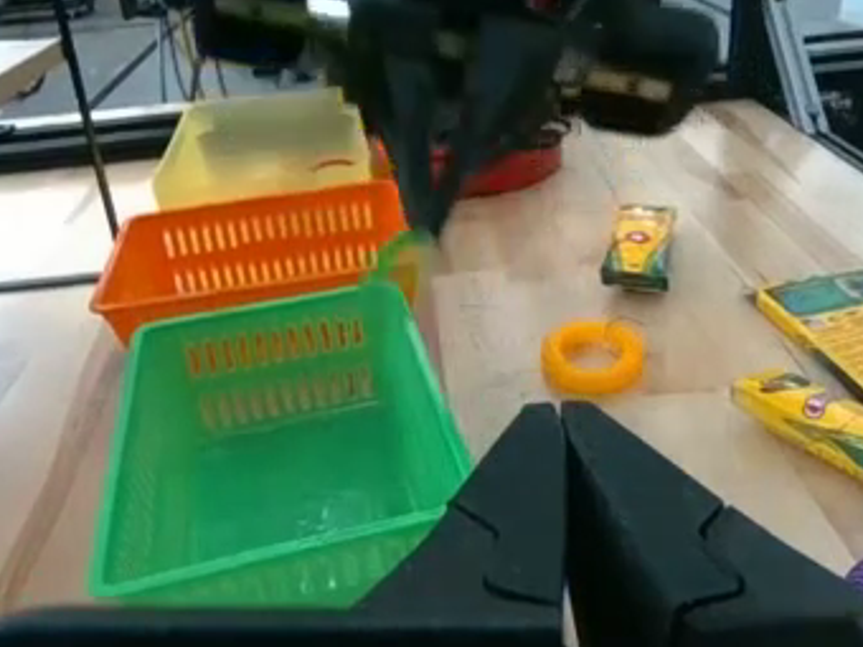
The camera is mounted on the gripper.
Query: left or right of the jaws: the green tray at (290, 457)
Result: Left.
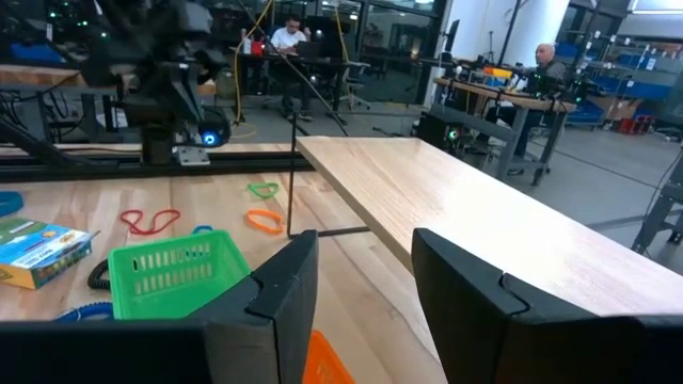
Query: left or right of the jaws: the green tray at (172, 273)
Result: Left.
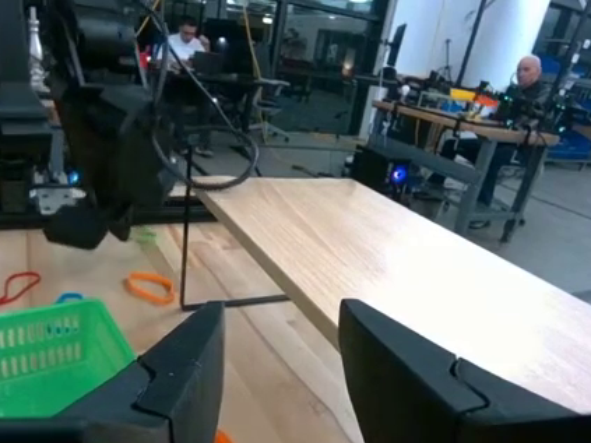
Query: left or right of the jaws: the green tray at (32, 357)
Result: Left.
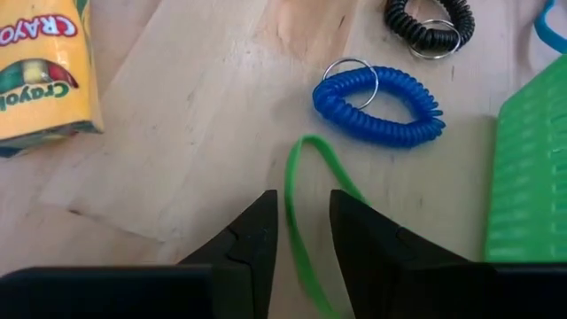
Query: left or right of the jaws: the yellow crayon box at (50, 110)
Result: Left.
